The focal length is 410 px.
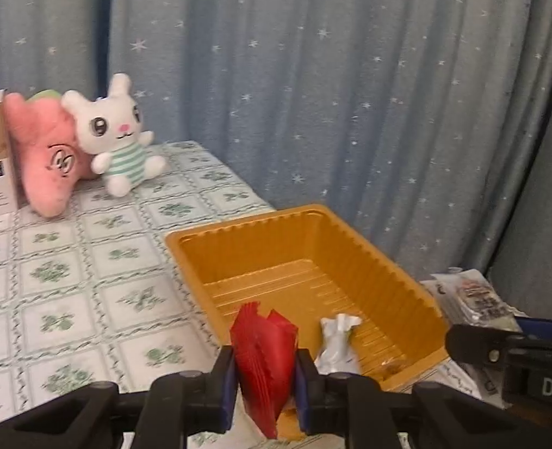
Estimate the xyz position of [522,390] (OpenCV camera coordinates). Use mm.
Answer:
(92, 59, 121)

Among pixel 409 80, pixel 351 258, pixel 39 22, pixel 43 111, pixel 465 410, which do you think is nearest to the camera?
pixel 465 410

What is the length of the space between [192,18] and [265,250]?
0.540 m

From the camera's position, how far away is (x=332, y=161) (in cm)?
102.7

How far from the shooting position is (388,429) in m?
0.072

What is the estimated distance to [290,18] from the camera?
83.6 centimetres

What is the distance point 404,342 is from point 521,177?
3.199ft

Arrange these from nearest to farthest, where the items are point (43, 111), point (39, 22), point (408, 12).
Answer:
point (43, 111), point (39, 22), point (408, 12)

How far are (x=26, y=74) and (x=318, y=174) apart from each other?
29.11 inches

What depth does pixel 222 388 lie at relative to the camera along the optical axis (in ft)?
0.332

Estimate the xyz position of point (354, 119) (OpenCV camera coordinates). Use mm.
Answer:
(202, -272, 1014)

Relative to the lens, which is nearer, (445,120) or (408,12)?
(408,12)

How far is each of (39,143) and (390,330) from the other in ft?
1.876

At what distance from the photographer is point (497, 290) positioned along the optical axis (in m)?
1.180

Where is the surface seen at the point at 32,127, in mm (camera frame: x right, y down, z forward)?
(-378, -160, 544)

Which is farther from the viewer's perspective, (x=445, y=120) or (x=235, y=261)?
(x=445, y=120)

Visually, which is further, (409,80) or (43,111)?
(409,80)

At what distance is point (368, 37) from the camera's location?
2.951ft

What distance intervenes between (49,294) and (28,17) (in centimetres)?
60.7

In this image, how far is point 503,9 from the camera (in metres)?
0.857

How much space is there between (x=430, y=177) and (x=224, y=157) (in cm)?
60.8

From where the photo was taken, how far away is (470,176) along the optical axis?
3.594ft

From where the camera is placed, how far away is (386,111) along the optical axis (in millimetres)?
1042
